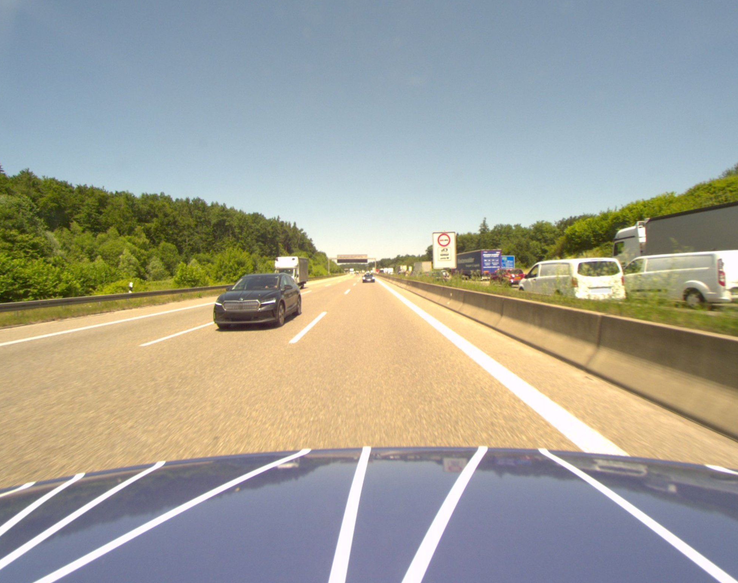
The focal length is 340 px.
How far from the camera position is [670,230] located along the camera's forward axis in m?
16.7

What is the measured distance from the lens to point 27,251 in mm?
26089

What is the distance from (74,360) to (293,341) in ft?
14.8

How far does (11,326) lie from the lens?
39.6ft

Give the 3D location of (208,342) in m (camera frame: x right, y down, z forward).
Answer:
(-4.09, 1.28, 8.79)

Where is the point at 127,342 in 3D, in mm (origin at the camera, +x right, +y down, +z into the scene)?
(-6434, 1330, 9171)

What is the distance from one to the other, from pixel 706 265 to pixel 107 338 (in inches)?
736

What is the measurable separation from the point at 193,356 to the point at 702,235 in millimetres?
20337

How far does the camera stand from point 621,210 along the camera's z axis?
40051 millimetres

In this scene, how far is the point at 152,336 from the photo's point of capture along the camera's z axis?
9830mm

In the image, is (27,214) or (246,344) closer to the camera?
(246,344)

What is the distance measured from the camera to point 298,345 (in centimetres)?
800

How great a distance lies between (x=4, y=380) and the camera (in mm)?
5991

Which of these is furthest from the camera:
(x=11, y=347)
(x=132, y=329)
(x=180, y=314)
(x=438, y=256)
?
(x=438, y=256)

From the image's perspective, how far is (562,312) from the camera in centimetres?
670

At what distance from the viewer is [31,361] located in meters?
7.22

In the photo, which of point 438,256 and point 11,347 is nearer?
point 11,347

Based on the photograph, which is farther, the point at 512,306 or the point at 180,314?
the point at 180,314

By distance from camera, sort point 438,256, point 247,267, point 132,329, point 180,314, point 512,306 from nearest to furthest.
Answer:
point 512,306 < point 132,329 < point 180,314 < point 438,256 < point 247,267

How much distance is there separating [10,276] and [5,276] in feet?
0.67

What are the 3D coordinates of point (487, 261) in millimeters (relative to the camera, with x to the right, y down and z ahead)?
(14753, -3769, 42894)

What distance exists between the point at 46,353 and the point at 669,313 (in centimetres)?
1194

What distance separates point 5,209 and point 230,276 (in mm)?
26670
